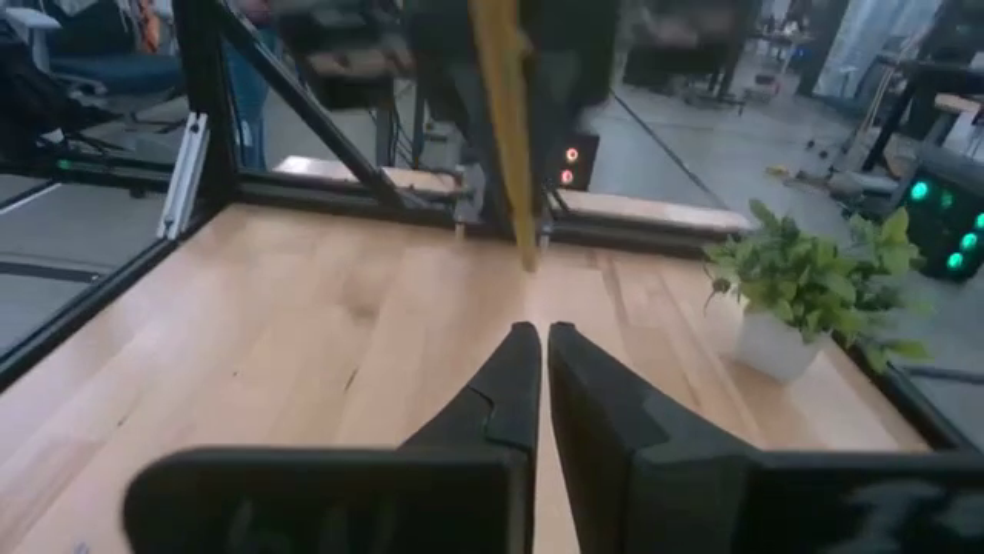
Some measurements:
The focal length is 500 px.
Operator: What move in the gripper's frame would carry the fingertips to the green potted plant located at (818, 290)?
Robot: 9.7 in to the right; 3.6 in down; 10.3 in forward
